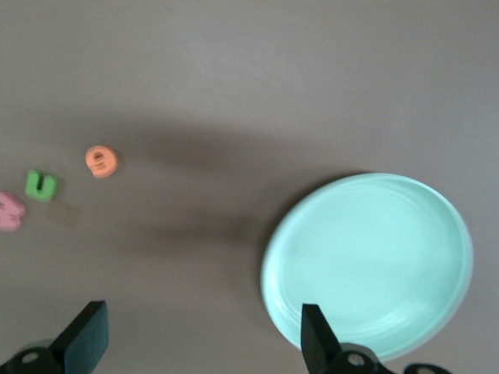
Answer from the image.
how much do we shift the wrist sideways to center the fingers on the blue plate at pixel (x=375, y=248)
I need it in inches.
right: 6.2 in
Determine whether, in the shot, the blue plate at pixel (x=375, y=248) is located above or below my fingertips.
above
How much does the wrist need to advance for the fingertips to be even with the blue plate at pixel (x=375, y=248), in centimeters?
16.0 cm
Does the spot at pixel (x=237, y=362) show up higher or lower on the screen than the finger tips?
lower
